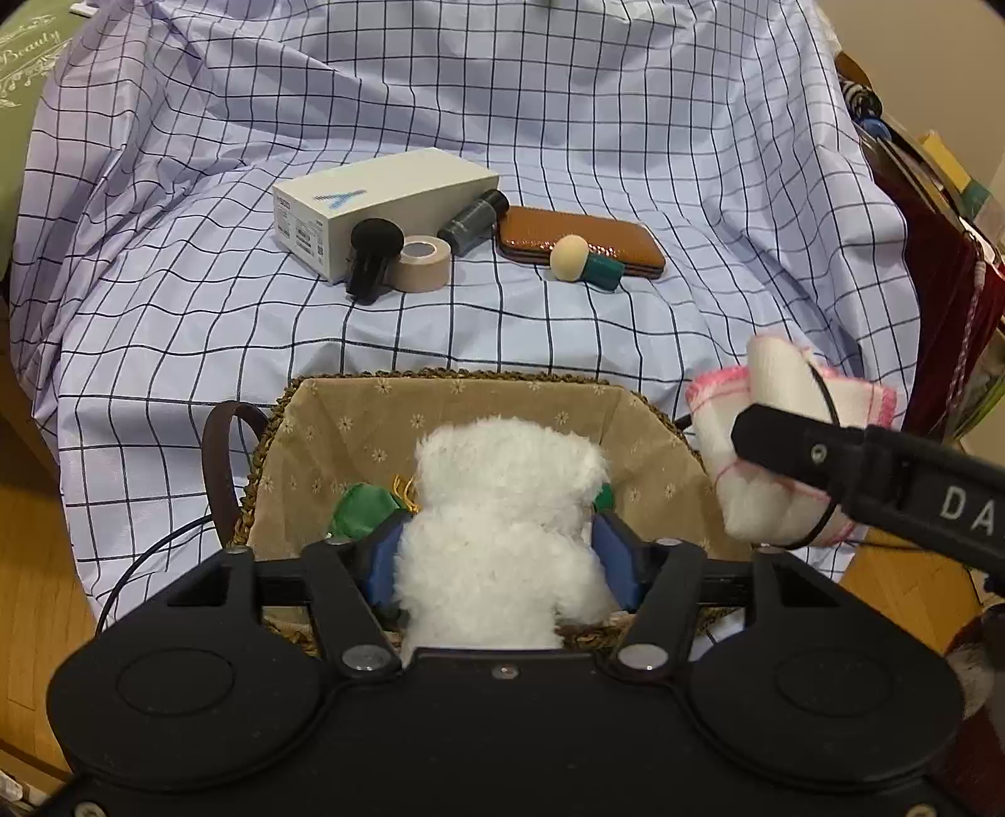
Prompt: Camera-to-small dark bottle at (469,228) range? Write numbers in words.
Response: thirty-seven centimetres

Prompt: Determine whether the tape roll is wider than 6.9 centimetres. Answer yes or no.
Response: no

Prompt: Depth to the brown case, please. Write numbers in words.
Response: thirty-nine centimetres

